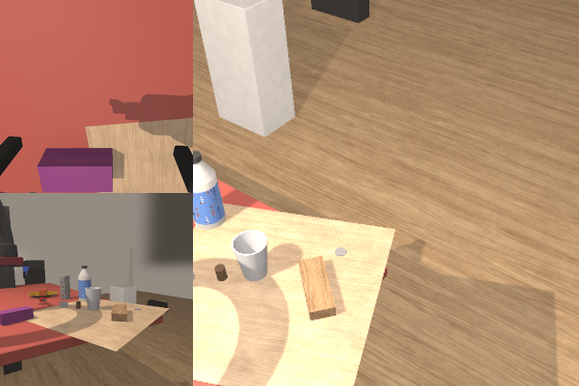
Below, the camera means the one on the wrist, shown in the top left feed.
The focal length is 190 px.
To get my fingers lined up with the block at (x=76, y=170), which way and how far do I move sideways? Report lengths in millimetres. left by 42 millimetres
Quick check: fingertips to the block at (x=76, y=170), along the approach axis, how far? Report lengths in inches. 3.8 inches
